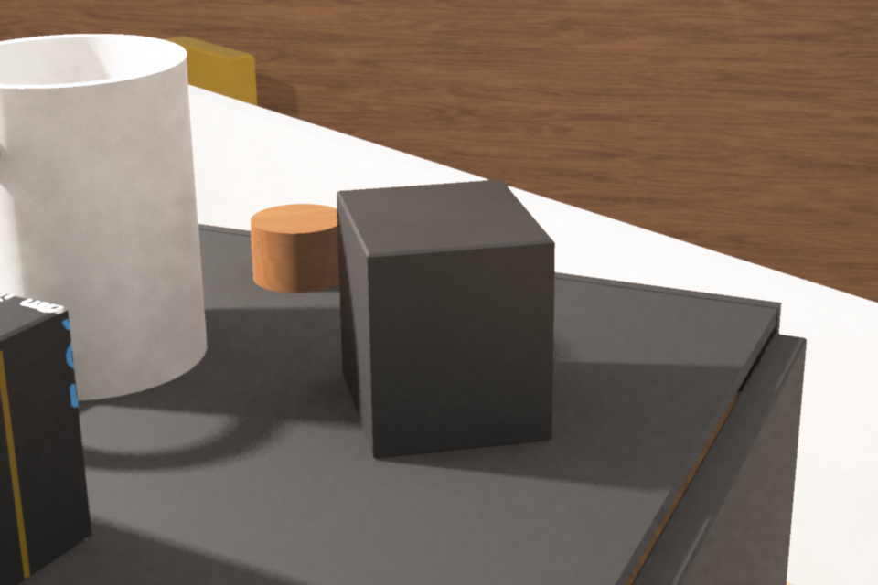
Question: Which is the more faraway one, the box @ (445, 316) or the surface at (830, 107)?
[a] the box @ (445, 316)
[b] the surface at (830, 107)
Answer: b

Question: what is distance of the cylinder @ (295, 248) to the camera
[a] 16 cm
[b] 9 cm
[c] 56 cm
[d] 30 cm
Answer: c

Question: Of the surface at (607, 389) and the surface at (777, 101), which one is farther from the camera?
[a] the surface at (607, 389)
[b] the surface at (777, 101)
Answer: b

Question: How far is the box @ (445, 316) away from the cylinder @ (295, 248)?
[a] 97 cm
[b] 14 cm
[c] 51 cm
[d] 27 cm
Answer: b

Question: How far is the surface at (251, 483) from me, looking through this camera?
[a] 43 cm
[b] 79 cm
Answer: a

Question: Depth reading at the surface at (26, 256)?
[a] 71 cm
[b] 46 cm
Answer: b

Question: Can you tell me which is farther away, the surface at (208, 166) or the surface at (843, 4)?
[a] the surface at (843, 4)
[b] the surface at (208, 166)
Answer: a

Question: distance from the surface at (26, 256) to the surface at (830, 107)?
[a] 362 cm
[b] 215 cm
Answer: b

